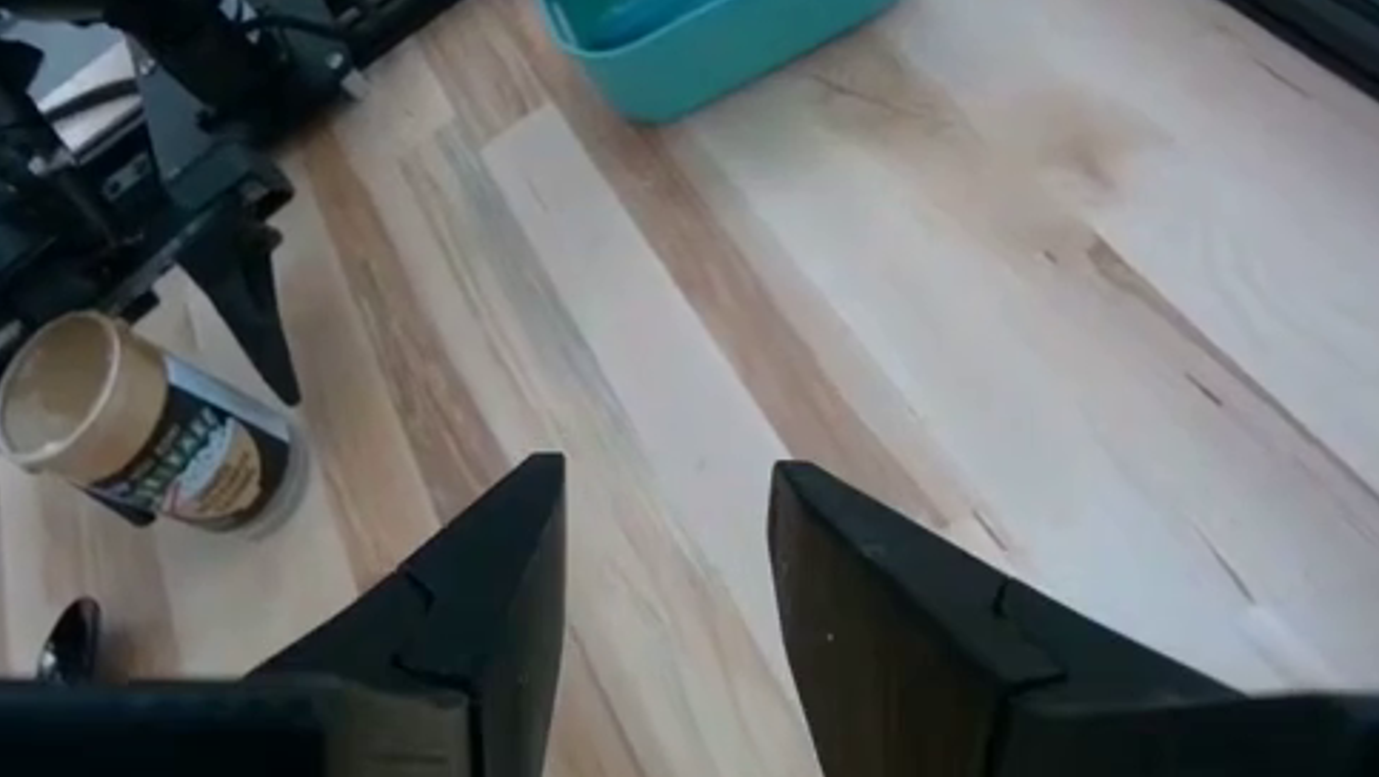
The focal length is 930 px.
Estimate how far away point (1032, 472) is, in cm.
29.7
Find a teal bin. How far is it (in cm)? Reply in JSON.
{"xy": [752, 21], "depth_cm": 37.2}
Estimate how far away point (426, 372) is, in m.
0.409
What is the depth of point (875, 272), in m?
0.347
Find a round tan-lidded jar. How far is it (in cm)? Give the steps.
Pixel: (112, 418)
Endpoints: (8, 368), (300, 491)
Size in the image = √((300 − 8)² + (491 − 368)²) = 317 px
True size ≈ 12.4 cm
Depth = focal length × true size ÷ size in the image = 930 × 12.4 ÷ 317 = 36.4 cm
